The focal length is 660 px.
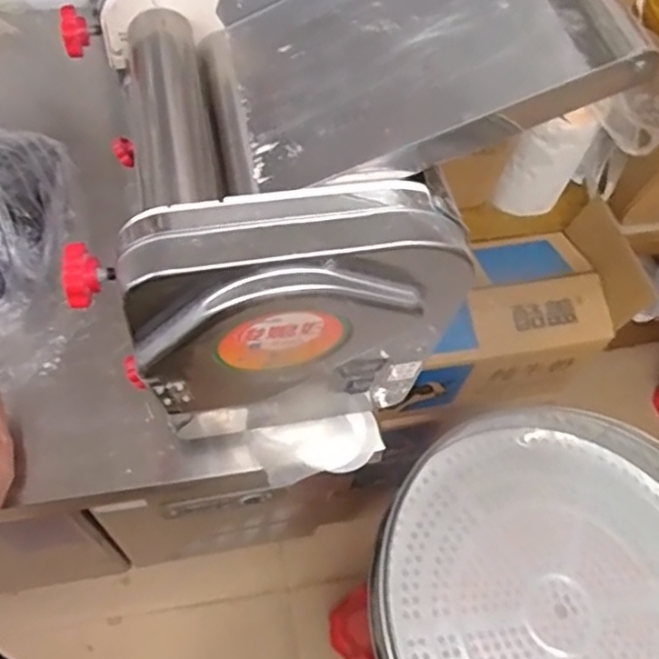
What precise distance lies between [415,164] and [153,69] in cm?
25.1

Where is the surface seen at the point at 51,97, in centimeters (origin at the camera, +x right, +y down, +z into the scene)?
(-40.6, -33.9, 91.0)

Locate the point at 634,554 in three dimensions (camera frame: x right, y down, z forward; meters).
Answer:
(0.418, 0.306, 0.973)

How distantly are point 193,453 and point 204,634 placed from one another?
0.779 m

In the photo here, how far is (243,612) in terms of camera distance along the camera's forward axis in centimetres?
136.0

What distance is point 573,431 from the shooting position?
1047 mm

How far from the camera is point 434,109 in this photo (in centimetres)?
47.7

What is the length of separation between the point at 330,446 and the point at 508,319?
0.399m

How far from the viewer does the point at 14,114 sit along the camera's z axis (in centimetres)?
91.9

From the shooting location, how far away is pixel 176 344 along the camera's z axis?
46.3 centimetres

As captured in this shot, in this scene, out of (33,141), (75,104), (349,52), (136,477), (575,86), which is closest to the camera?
(575,86)

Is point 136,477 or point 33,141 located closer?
point 136,477

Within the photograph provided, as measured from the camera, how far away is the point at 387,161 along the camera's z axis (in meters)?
0.444

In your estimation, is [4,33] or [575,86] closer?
[575,86]

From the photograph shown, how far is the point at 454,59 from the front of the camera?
1.590ft

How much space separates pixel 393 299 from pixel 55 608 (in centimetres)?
111.2

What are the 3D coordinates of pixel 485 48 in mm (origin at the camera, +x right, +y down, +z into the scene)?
(114, -208, 476)

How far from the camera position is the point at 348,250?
1.432 ft

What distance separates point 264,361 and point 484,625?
0.597 meters

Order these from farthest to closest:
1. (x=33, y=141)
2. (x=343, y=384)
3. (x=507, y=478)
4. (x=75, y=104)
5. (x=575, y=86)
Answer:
(x=507, y=478), (x=75, y=104), (x=33, y=141), (x=343, y=384), (x=575, y=86)

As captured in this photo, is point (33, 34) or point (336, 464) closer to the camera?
point (336, 464)

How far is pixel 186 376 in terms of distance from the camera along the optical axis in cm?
50.0

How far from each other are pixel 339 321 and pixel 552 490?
644 mm
